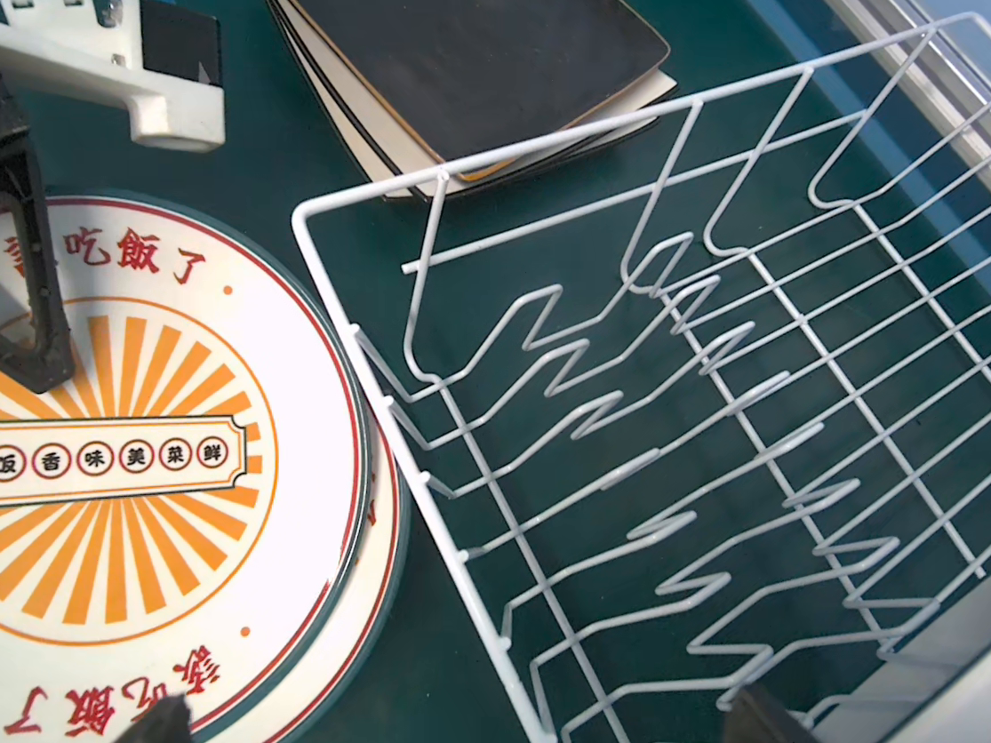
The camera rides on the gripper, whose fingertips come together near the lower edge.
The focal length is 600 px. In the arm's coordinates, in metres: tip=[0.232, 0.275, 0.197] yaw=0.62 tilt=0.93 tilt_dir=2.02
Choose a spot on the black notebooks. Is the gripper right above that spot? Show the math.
Black notebooks: at (396, 146)
Spot straight below the gripper: (347, 697)
Error right in the image ≈ 0.009 m
Error up in the image ≈ 0.262 m
Image right, in the arm's axes = (cos(yaw), sin(yaw)) = (cos(0.62), sin(0.62)) = (0.814, 0.581)
Image up, in the arm's axes = (-sin(yaw), cos(yaw)) = (-0.581, 0.814)
Move = error right × image right + error up × image up = 0.009 × (0.814, 0.581) + 0.262 × (-0.581, 0.814) = (-0.145, 0.218) m
Target = tip + move = (0.232, 0.275) + (-0.145, 0.218) = (0.087, 0.493) m
Length of the move = √((-0.145)² + 0.218²) = 0.262 m
Lined up (within 0.02 m)? 0.262 ≥ 0.02, so no
